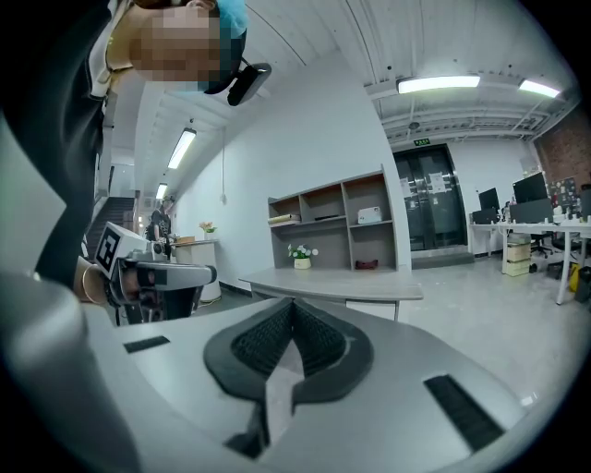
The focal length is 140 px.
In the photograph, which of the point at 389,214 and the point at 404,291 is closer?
the point at 404,291

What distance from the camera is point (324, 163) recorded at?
1.007 meters

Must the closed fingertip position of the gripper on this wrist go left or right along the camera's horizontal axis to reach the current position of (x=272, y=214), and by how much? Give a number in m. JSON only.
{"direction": "left", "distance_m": 0.177}

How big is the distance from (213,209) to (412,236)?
13.700 ft

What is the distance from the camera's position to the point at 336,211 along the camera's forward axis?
0.960m

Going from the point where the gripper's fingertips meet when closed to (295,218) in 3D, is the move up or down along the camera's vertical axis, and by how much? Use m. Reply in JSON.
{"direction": "up", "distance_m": 0.163}

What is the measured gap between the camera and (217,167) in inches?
77.66

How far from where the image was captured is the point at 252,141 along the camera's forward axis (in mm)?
1477

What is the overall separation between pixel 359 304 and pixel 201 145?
340.5cm

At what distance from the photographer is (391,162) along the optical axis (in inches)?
29.31

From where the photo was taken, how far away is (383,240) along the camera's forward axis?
2.615ft

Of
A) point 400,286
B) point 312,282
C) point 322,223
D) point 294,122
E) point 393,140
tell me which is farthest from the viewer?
point 393,140

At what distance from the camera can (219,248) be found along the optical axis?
197.5 cm

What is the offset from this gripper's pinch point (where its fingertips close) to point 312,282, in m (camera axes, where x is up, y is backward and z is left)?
(-0.211, -0.615, -0.107)

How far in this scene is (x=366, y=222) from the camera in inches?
30.46

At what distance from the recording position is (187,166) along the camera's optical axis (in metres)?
2.786

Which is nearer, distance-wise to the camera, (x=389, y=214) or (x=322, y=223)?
(x=389, y=214)

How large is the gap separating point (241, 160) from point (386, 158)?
159.3cm

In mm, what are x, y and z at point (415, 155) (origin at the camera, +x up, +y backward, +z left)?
(1907, -2515, -2975)

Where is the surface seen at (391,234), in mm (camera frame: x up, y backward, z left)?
(-7, -764, -610)

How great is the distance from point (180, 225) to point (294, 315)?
4631 mm

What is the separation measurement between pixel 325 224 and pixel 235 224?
120.0 centimetres

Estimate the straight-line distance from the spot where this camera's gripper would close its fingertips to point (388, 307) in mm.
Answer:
563

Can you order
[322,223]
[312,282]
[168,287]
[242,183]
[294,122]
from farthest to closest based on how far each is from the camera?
[242,183] → [294,122] → [322,223] → [312,282] → [168,287]

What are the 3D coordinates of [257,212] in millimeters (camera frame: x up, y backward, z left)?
(226, -1449, 394)

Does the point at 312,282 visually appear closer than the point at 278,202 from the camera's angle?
Yes

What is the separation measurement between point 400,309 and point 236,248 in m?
1.717
